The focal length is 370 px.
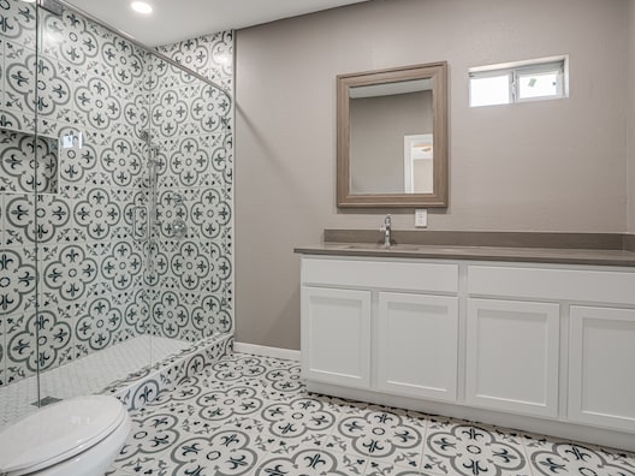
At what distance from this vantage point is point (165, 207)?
303cm

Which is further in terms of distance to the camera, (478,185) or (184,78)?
(184,78)

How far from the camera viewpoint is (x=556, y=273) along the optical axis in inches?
70.0

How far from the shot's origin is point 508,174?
7.43 feet

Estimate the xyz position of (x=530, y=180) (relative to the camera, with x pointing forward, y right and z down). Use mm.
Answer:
(2221, 1277, -343)

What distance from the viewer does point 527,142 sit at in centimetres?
222

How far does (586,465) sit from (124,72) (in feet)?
12.3

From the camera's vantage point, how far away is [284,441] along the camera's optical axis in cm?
182

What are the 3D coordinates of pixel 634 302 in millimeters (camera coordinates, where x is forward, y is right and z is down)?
(1660, 1408, 285)

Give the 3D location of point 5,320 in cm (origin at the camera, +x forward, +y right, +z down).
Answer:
(221, -184, 48)

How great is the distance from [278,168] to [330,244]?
2.38 ft

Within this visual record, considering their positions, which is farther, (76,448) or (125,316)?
(125,316)

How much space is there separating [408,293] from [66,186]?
7.70 ft

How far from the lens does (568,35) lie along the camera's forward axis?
83.5 inches

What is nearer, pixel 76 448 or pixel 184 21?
pixel 76 448

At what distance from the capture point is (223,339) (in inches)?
114

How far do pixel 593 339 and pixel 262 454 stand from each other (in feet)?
5.28

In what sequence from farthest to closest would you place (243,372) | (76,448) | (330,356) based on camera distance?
1. (243,372)
2. (330,356)
3. (76,448)

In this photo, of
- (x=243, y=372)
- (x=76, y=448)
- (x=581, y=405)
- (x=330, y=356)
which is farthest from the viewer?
(x=243, y=372)

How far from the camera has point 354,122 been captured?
8.55 feet

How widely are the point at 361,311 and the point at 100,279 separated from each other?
1983mm

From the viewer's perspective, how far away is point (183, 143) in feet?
9.86

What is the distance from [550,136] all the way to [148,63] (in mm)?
3036
